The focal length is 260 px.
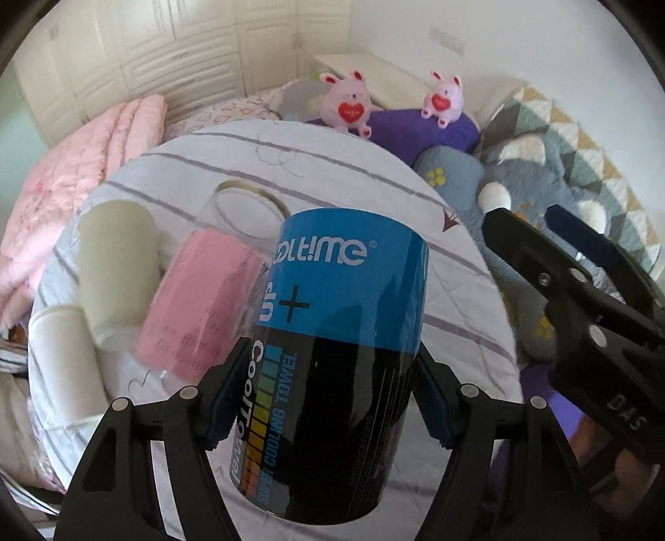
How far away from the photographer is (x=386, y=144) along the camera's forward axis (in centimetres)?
55.6

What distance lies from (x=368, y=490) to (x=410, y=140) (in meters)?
0.679

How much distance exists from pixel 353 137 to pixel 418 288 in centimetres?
26.6

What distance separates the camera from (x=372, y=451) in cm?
6.6

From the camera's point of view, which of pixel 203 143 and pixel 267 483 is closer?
pixel 267 483

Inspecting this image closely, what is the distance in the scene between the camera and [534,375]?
15.26 inches

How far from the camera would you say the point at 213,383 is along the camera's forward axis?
75 mm

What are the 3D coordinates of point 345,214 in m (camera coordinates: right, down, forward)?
(0.006, -0.019, 0.080)

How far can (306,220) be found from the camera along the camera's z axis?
8.4cm

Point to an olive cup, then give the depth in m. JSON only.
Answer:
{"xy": [116, 266], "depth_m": 0.135}

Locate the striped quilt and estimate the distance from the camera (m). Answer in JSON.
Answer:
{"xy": [374, 199], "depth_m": 0.235}

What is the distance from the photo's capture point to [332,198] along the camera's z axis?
234mm

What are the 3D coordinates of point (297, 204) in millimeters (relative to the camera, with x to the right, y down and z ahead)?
(-27, -64, 229)

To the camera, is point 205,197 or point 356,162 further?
point 356,162

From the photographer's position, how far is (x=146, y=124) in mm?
742

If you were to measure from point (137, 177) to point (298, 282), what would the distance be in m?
0.322

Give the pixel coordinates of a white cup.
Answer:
[62, 357]

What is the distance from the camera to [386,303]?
0.249 feet

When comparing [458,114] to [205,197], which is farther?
[458,114]

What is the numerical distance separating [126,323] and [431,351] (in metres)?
0.215

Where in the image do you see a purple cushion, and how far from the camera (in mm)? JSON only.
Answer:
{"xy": [415, 129], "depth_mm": 558}
